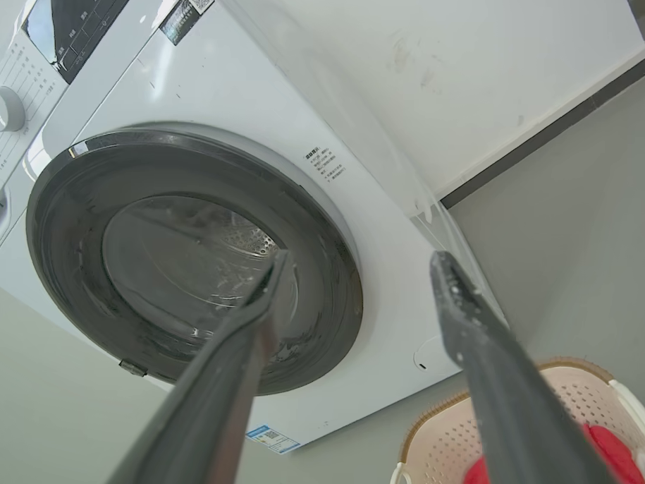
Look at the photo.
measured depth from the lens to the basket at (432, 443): 20 in.
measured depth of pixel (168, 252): 24 in.
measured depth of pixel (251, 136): 18 in.
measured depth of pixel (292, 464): 35 in.
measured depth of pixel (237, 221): 22 in.
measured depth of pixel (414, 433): 20 in.
